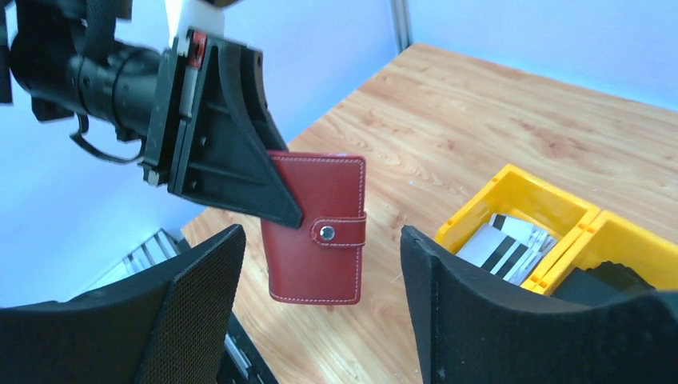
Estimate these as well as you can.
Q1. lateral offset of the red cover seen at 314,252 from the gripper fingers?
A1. Left: 0.9 centimetres

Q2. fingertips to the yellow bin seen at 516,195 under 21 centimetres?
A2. No

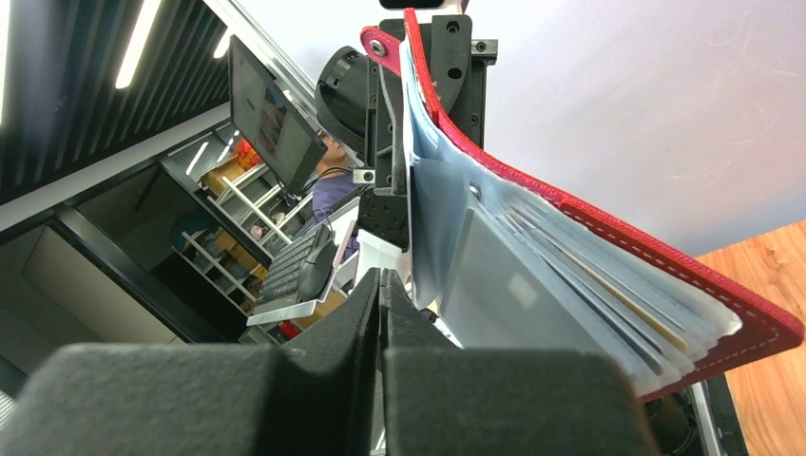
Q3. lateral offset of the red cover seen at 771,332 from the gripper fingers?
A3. Right: 8.2 centimetres

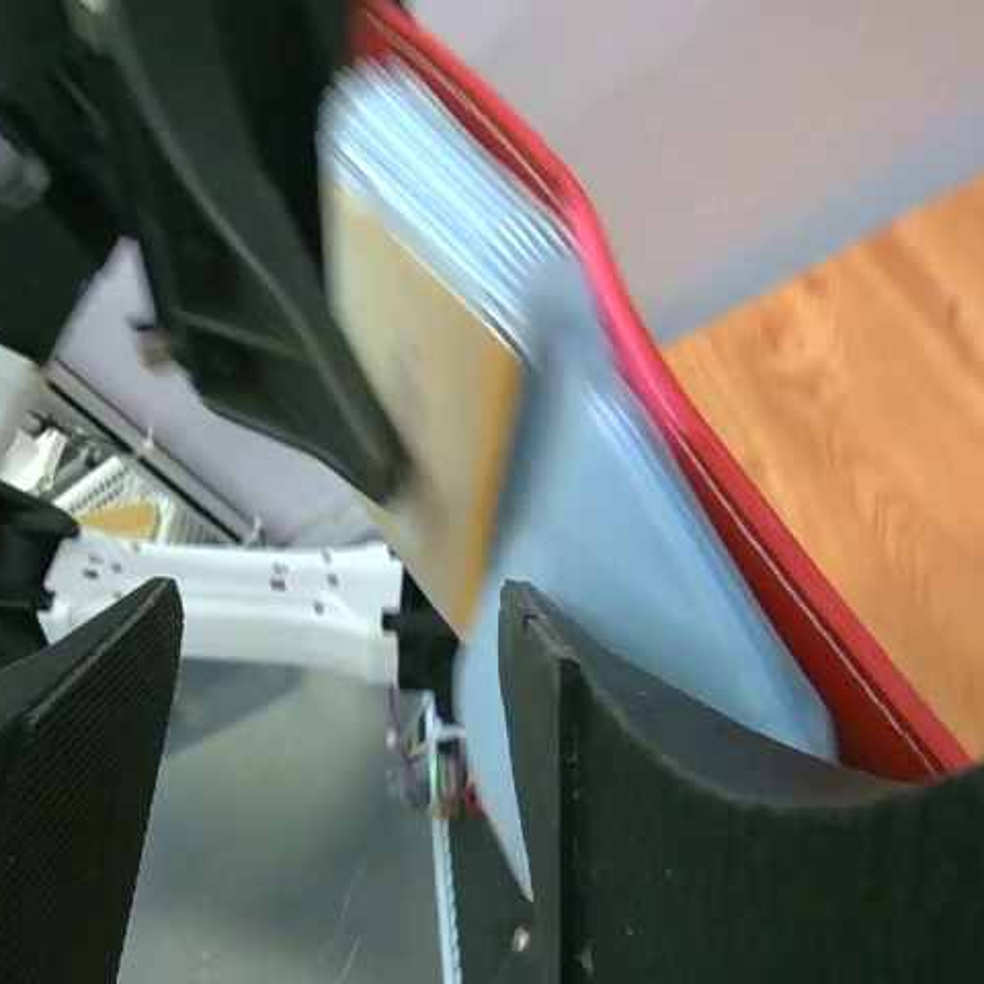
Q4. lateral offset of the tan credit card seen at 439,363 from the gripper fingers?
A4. Right: 1.7 centimetres

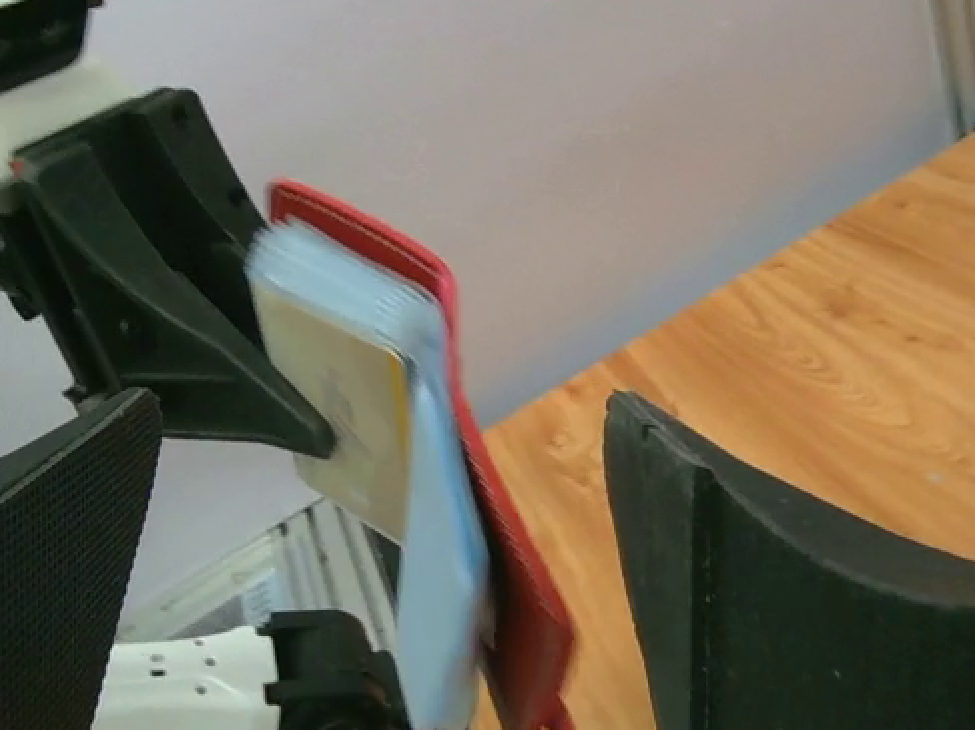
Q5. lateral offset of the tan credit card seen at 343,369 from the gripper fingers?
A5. Left: 1.3 centimetres

